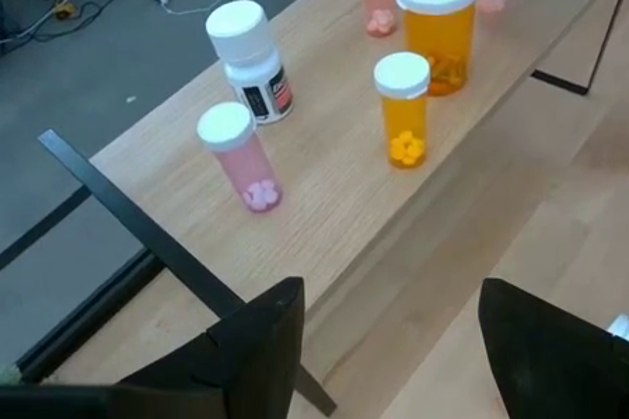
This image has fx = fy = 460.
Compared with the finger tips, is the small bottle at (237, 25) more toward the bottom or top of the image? top
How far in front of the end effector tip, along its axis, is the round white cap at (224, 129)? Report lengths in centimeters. approx. 12.6 centimeters
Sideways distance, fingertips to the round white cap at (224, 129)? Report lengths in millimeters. left by 71 millimeters
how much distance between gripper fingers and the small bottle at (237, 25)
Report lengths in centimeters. approx. 20.0 centimeters
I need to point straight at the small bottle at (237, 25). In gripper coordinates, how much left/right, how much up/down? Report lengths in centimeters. left by 7.1 centimeters / up by 7.4 centimeters
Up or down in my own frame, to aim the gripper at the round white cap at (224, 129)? up
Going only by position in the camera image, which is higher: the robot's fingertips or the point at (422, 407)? the robot's fingertips
